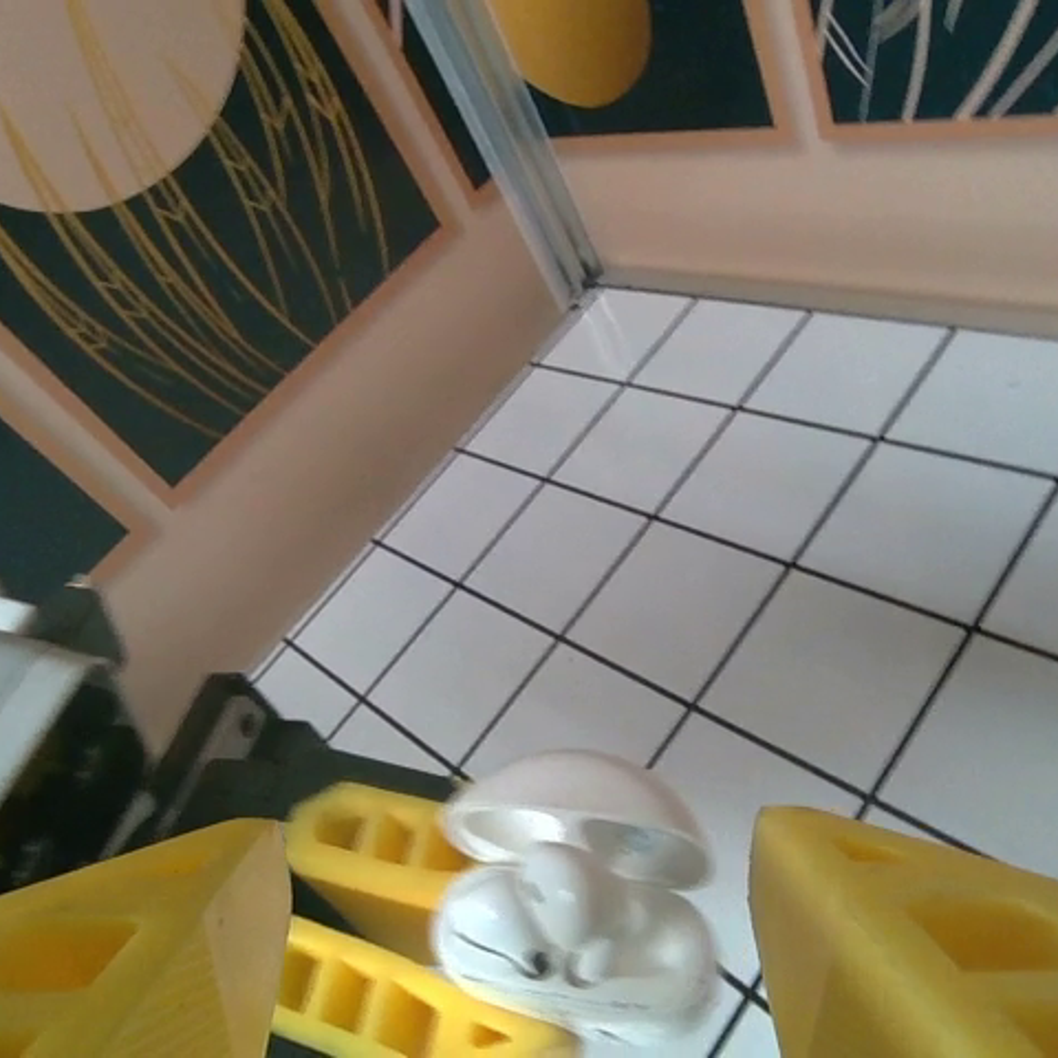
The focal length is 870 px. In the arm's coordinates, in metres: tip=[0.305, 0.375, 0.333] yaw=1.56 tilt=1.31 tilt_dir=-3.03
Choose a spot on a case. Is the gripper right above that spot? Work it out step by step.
Case: pixel (585, 944)
Where the gripper would land: (694, 1037)
Error right in the image ≈ -0.011 m
Error up in the image ≈ 0.010 m
Image right, in the arm's axes = (cos(yaw), sin(yaw)) = (cos(1.56), sin(1.56)) = (0.011, 1.000)
Image up, in the arm's axes = (-sin(yaw), cos(yaw)) = (-1.000, 0.011)
Move = error right · image right + error up · image up = -0.011 · (0.011, 1.000) + 0.010 · (-1.000, 0.011) = (-0.010, -0.011) m
New position = tip + move = (0.305, 0.375) + (-0.010, -0.011) = (0.295, 0.364) m
Length of the move = √((-0.010)² + (-0.011)²) = 0.015 m
Lined up (within 0.02 m)? 0.015 < 0.02, so yes
